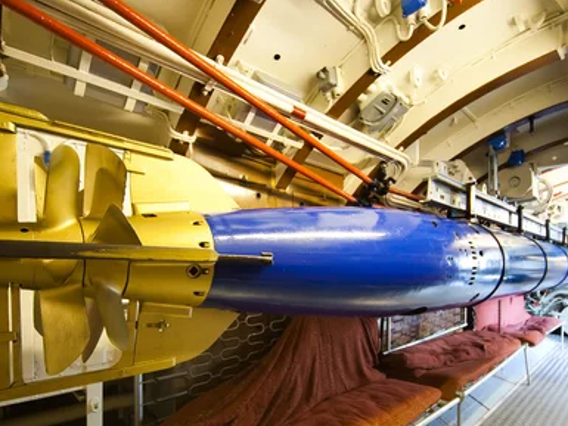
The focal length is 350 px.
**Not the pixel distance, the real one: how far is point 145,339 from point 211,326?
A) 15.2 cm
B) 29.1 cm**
A) 15.2 cm

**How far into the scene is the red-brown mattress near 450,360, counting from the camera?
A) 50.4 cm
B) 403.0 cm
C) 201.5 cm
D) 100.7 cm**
C) 201.5 cm

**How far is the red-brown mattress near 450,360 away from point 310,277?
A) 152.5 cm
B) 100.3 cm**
A) 152.5 cm

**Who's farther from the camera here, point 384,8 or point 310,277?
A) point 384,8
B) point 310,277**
A) point 384,8

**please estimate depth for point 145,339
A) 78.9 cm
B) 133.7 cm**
A) 78.9 cm

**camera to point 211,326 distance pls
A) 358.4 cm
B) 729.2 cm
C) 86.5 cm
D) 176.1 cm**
C) 86.5 cm

